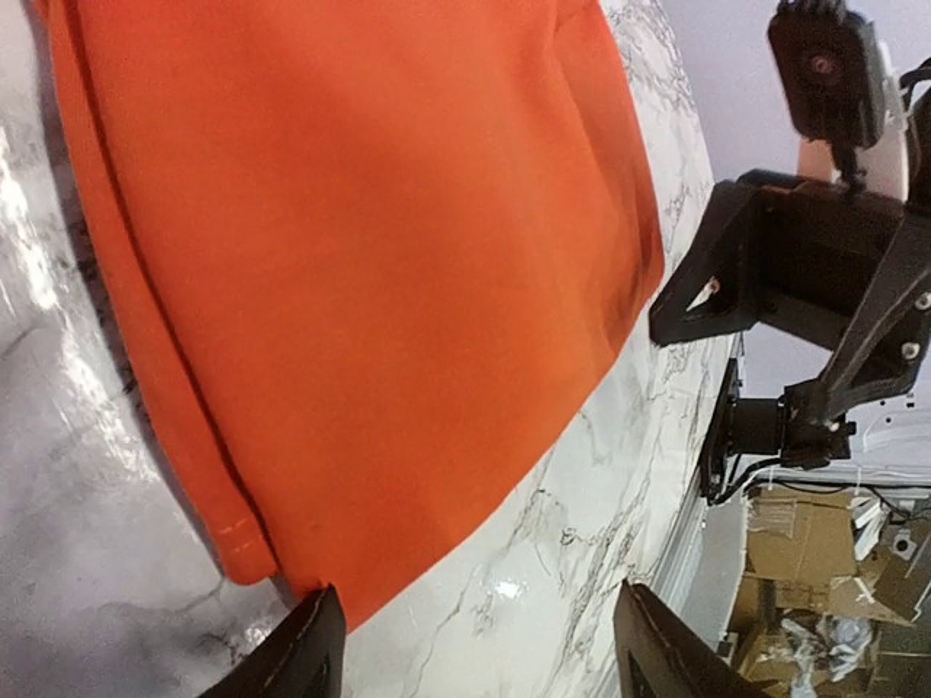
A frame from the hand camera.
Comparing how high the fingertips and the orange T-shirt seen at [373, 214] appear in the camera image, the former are lower.
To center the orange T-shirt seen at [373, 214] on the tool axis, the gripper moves 2.3 cm left and 7.3 cm up.
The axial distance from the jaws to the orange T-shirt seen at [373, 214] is 4.1 cm.
